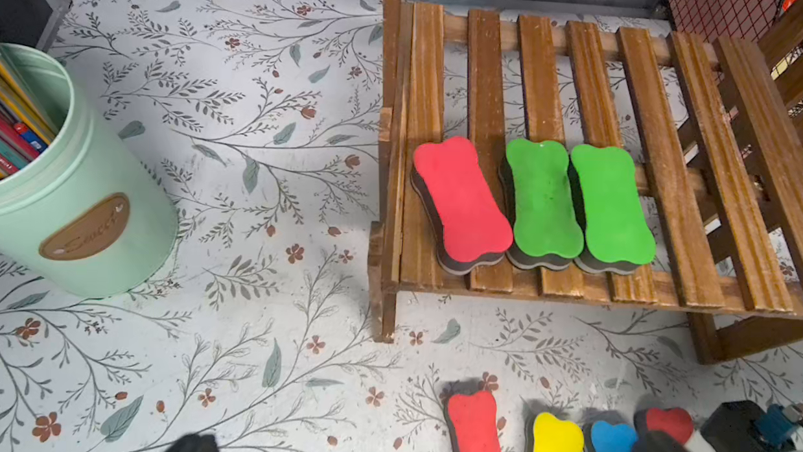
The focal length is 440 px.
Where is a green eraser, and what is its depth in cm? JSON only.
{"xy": [610, 209], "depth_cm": 24.2}
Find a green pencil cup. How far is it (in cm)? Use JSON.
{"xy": [79, 216], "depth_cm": 28.1}
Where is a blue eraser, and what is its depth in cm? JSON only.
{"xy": [615, 438], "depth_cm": 33.0}
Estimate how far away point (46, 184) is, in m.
0.250
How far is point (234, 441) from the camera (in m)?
0.323
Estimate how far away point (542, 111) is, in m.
0.294
